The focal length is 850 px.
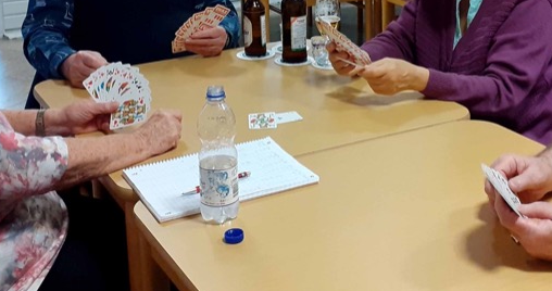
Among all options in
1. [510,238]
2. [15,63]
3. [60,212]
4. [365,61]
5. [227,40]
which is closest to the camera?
[510,238]

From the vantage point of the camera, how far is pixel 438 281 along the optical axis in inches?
51.0

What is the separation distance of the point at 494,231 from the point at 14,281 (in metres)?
0.88

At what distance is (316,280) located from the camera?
1.30 metres

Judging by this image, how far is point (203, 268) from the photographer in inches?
53.2

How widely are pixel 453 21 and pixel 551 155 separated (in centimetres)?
84

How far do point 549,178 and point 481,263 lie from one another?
12.1 inches

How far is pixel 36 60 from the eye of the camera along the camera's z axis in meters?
2.46

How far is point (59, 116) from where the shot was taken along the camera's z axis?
2.01 meters

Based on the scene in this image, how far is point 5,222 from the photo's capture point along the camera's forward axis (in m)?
1.64

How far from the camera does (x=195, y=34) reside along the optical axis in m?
2.50

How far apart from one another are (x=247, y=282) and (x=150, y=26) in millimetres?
1649

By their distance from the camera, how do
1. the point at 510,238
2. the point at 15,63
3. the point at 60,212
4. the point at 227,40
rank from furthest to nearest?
the point at 15,63 → the point at 227,40 → the point at 60,212 → the point at 510,238

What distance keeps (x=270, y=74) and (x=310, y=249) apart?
3.42ft

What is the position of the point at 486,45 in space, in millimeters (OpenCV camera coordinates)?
(546, -261, 2192)

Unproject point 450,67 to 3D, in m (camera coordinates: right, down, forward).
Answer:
(0.48, -0.21, 2.34)

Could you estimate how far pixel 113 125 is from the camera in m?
1.97

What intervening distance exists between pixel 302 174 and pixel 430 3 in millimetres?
972

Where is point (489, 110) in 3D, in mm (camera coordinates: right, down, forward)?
(530, -88, 2103)

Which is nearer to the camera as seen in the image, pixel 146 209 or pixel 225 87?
pixel 146 209

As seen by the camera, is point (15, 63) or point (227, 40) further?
point (15, 63)

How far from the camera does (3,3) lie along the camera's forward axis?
5.96 meters

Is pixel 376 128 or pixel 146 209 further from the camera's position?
pixel 376 128
